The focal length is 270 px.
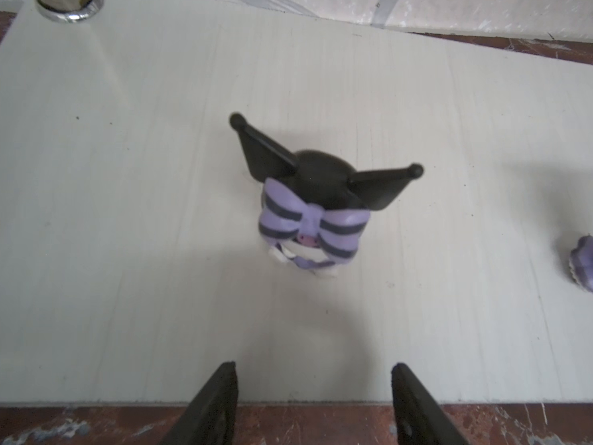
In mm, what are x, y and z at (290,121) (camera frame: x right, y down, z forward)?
(-2, -50, 143)

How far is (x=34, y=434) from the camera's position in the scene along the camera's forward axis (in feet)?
0.481

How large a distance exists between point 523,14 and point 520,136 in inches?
10.50

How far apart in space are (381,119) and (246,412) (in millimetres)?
172

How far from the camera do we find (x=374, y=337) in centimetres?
10.9

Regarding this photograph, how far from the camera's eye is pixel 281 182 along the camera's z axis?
0.251ft

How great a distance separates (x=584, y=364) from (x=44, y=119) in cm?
26.5

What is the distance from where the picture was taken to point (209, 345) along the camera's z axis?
10.5 cm

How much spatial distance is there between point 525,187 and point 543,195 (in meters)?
0.011

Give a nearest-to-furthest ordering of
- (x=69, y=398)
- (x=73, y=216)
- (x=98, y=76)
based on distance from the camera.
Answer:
1. (x=69, y=398)
2. (x=73, y=216)
3. (x=98, y=76)

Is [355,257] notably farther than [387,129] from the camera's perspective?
No

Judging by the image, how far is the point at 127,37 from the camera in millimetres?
154

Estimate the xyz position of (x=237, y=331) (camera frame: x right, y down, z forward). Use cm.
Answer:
(-2.3, 4.0, 10.7)

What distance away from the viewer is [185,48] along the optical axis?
0.506 feet

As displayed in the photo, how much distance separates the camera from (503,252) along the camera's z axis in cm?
12.5

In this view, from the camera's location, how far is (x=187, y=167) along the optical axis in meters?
0.130

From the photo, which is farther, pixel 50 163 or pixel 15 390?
pixel 50 163
